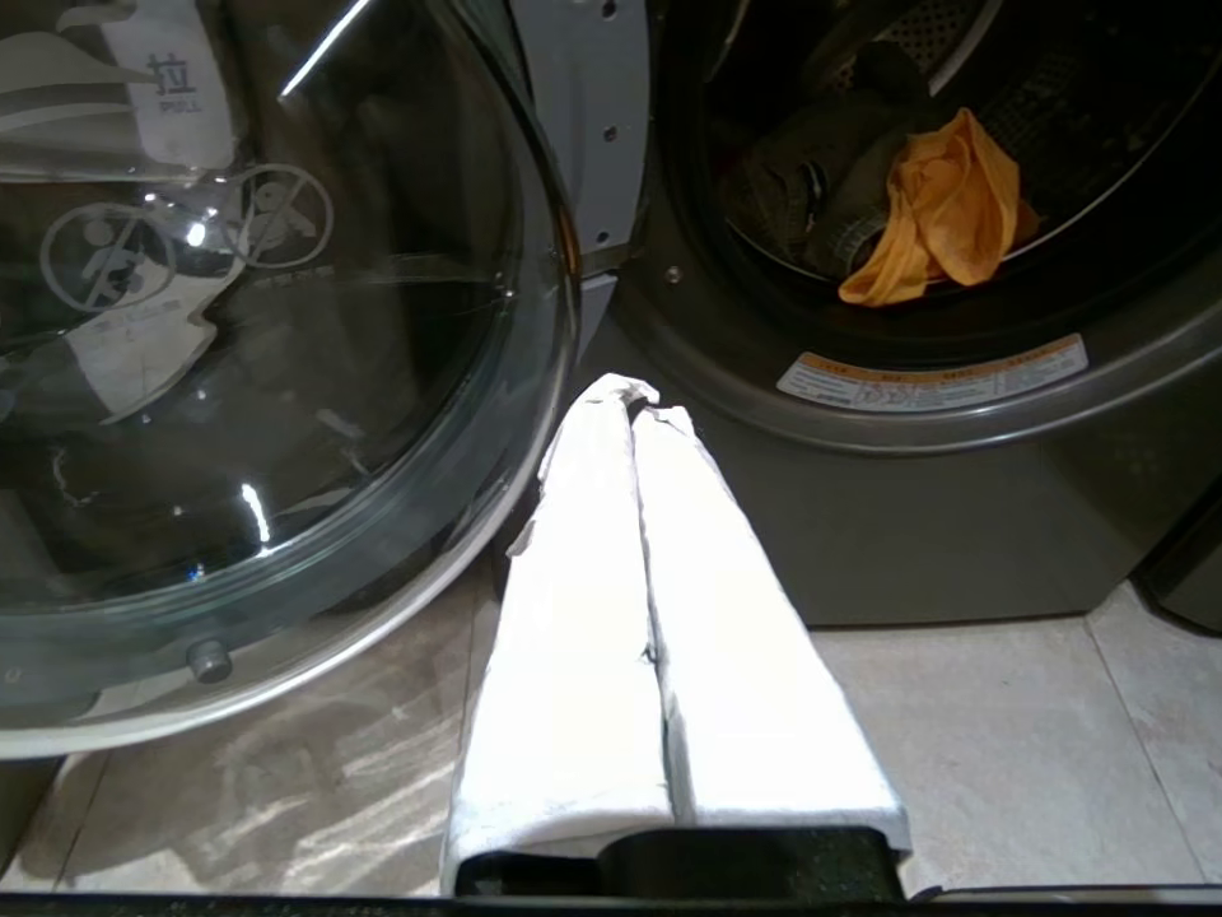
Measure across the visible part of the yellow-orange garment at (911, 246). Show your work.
True size ≈ 16.3 cm
Edges: (858, 303), (1002, 151)
Apparent size = sqrt((1002 - 858)^2 + (303 - 151)^2) = 209 px
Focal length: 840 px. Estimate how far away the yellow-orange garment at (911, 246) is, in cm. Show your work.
Distance = focal length * true size / apparent size = 840 * 16.3 / 209 = 65.5 cm
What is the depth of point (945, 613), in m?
0.88
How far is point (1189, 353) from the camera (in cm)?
63.6
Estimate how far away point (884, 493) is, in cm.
73.4
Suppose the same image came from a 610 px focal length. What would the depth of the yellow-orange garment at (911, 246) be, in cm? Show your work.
Distance = focal length * true size / apparent size = 610 * 16.3 / 209 = 47.6 cm
